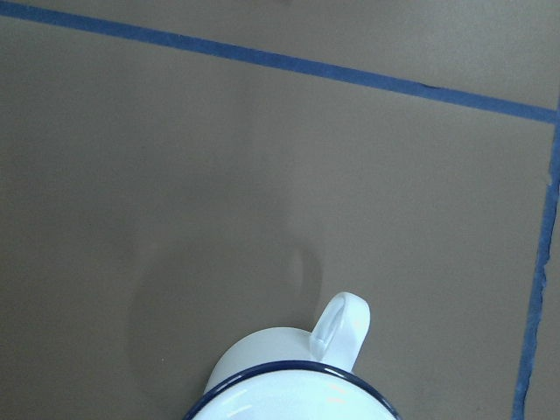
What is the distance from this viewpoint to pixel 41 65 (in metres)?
0.27

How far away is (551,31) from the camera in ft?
0.93

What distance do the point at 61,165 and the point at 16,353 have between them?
4.93 inches

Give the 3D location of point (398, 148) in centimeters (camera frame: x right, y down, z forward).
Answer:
(8.1, -4.3, 27.7)

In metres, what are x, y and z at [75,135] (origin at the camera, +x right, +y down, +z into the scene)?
(-0.136, -0.051, 0.270)

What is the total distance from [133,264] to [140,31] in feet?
0.52

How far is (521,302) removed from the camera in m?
0.28

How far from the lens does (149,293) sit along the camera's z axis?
0.27m

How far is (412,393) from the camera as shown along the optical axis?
26.9 centimetres

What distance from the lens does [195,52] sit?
27.5 cm

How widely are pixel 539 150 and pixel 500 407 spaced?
17.6 cm

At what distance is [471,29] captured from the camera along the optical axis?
0.28m

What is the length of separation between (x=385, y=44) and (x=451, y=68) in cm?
4.9

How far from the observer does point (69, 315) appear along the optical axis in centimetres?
26.3

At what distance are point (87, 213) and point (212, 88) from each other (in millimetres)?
117

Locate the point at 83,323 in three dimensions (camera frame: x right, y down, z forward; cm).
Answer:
(-12.7, 7.2, 26.3)

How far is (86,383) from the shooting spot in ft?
0.86

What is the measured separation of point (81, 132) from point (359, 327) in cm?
21.5
